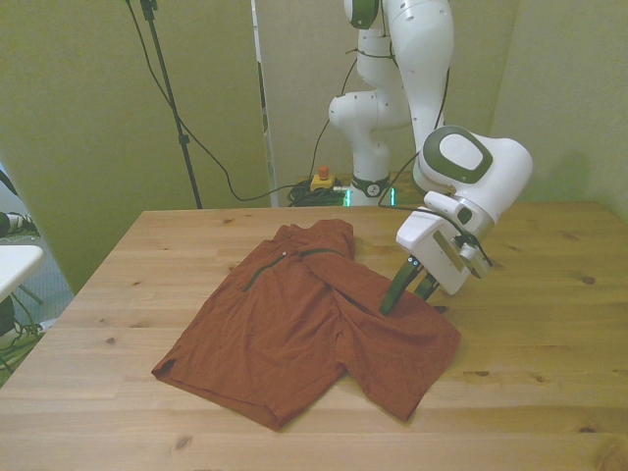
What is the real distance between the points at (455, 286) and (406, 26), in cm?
45.6
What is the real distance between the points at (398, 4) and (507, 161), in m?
0.334
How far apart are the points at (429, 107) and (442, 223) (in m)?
0.286
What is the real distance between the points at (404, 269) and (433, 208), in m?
0.105
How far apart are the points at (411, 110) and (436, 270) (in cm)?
32.9
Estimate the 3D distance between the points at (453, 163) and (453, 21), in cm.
26.1
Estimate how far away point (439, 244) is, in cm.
59.1
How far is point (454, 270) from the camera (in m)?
0.646
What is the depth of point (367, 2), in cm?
73.9
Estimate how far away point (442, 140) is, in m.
0.605
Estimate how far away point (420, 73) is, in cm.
68.6
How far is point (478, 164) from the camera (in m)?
0.589
